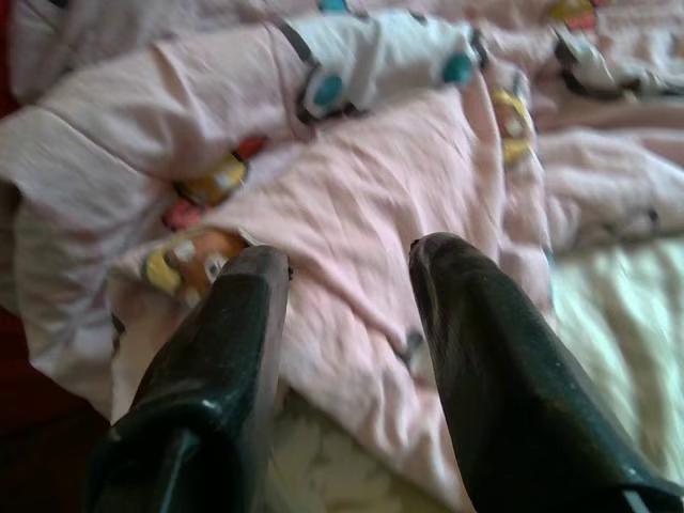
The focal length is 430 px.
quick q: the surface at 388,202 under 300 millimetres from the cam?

yes

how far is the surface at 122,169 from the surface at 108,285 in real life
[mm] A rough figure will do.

68 millimetres

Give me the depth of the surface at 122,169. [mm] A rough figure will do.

243 millimetres

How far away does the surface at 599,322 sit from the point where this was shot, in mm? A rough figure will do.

252 millimetres

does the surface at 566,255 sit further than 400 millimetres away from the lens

no

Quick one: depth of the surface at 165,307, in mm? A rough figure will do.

217 millimetres

